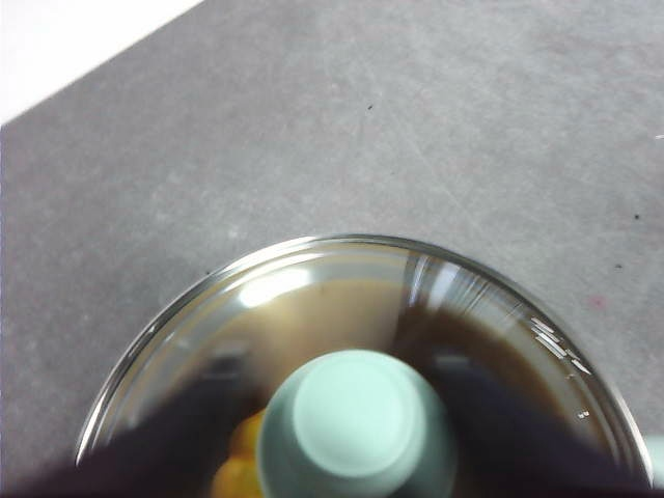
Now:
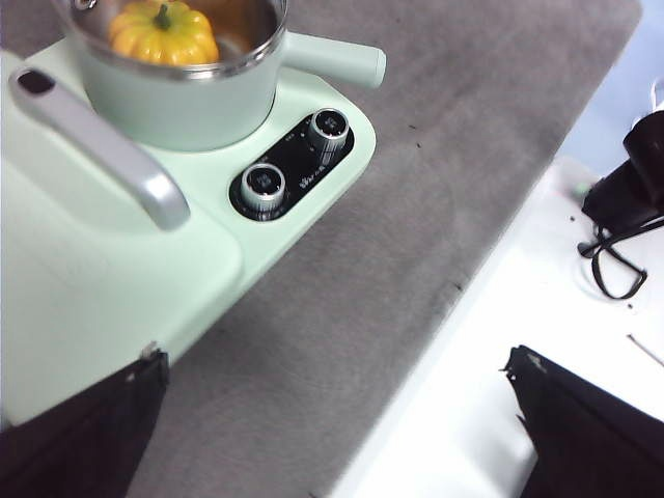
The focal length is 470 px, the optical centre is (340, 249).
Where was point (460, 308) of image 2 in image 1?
out of view
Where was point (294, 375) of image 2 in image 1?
out of view
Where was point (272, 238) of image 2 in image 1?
out of view
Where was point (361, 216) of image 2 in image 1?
out of view
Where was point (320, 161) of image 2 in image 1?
out of view
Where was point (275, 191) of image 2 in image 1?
out of view
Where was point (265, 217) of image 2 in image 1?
out of view
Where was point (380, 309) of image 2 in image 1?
out of view
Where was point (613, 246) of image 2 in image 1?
out of view
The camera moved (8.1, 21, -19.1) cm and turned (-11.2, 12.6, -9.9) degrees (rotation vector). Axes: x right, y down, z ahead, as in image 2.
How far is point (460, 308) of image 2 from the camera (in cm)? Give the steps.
In image 1: out of view, so can't triangulate
Depth: about 43.6 cm
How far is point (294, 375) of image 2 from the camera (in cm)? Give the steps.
In image 1: out of view, so can't triangulate
Depth: about 37.5 cm
